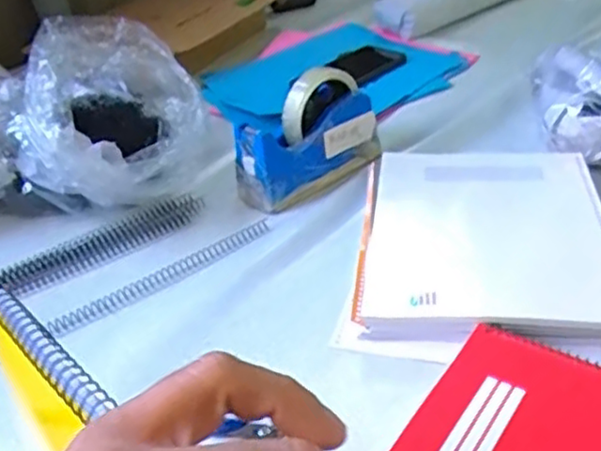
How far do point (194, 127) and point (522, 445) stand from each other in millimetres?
455

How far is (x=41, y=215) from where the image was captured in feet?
2.43

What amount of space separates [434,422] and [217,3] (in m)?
0.84

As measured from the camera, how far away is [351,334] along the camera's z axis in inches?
20.37

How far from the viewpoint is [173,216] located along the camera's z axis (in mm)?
690

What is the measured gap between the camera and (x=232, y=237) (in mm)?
644

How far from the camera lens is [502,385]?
1.429 ft

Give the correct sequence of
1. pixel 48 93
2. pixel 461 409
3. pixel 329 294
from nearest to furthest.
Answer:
pixel 461 409, pixel 329 294, pixel 48 93

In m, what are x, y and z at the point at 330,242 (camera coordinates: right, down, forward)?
(0.027, 0.016, 0.617)

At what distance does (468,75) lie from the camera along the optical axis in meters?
0.90

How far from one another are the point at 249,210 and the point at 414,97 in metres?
0.30

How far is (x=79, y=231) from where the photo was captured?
26.79 inches

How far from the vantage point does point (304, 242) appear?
0.63 m

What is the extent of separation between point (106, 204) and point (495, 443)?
18.17 inches

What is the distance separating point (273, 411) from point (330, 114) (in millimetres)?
561

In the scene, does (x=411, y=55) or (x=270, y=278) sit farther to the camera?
(x=411, y=55)

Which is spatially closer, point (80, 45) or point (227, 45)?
point (80, 45)

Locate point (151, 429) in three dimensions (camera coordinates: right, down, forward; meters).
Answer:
(-0.033, 0.046, 0.152)

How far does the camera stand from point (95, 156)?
0.64 meters

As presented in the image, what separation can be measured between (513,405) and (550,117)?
0.35m

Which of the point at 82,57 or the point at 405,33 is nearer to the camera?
the point at 82,57

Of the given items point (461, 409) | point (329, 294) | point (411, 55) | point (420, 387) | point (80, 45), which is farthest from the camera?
point (411, 55)

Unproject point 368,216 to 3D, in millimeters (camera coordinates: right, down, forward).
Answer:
(63, -8, 621)
